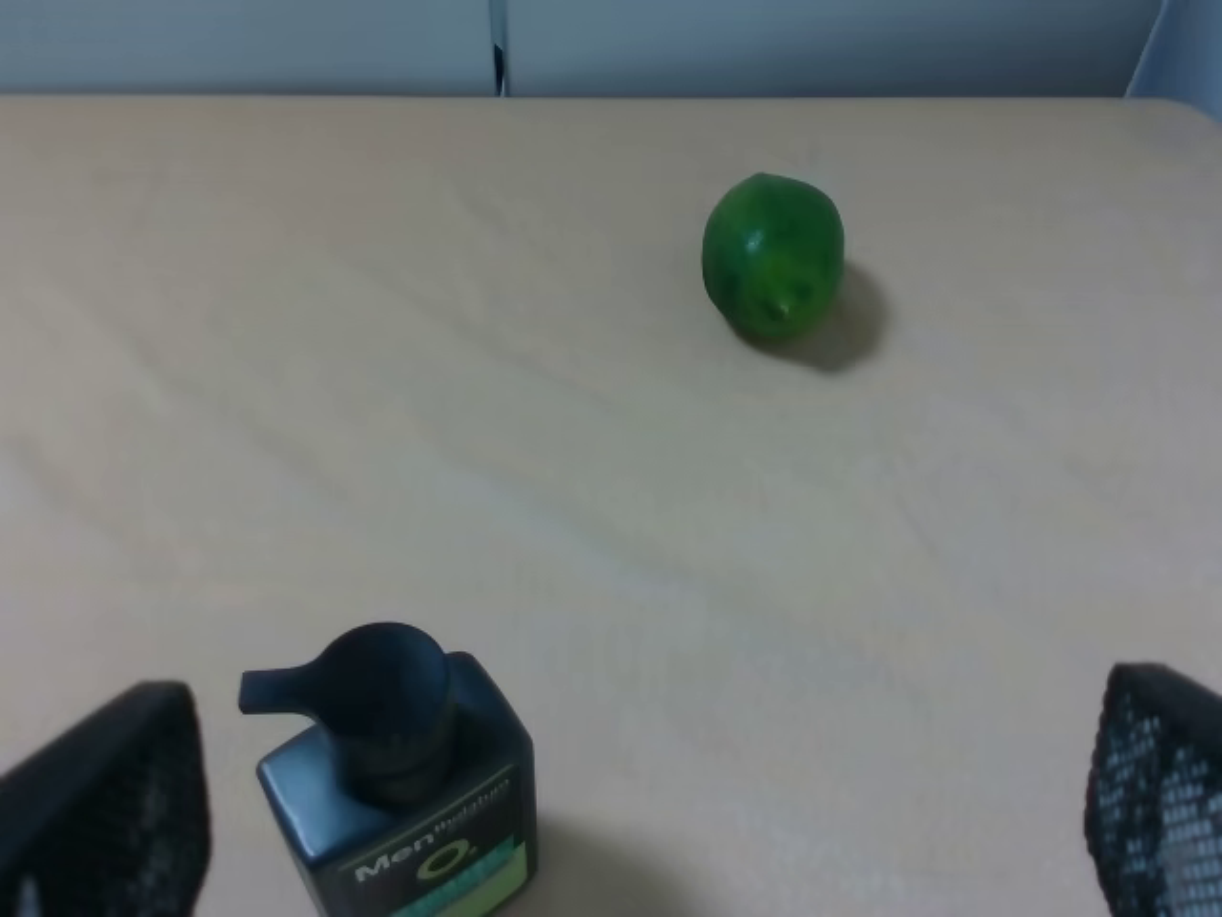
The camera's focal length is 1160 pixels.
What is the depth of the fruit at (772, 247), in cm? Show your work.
True size ≈ 7.3 cm
Edges: (772, 174), (772, 339)
Size in pixels = 339 − 174 = 165 px
Depth = focal length × true size / size in pixels = 1160 × 7.3 / 165 = 51.3 cm
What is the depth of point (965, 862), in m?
0.388
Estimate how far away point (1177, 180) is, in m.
0.636
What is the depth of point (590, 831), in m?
0.391
